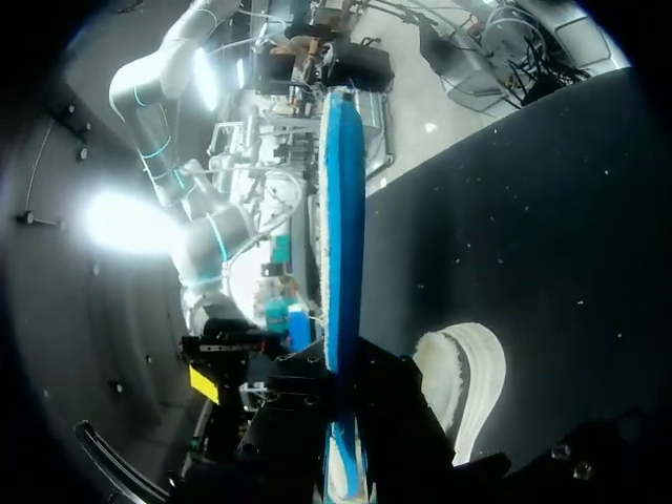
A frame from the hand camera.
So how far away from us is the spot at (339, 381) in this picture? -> About 8.0cm.
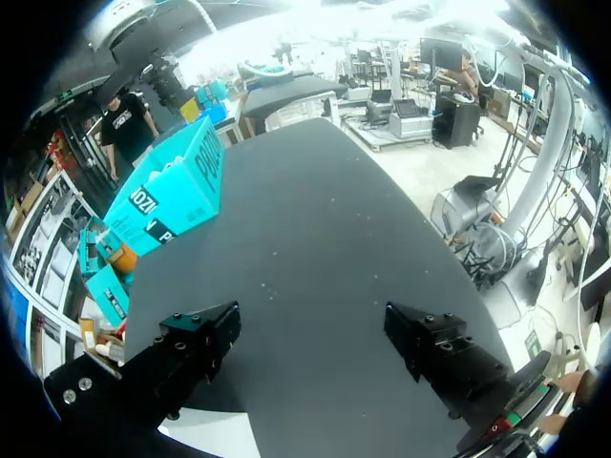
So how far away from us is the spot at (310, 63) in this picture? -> About 282.0cm.
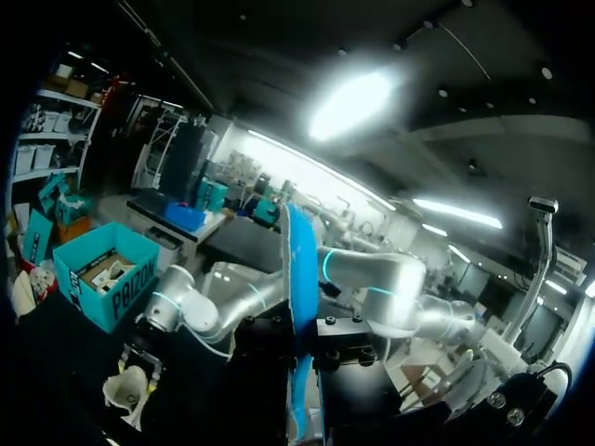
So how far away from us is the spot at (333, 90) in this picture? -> About 261.2cm.
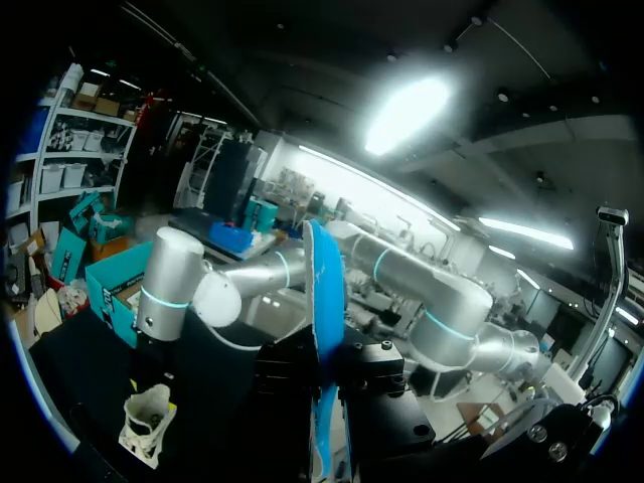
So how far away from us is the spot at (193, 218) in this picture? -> About 155.6cm.
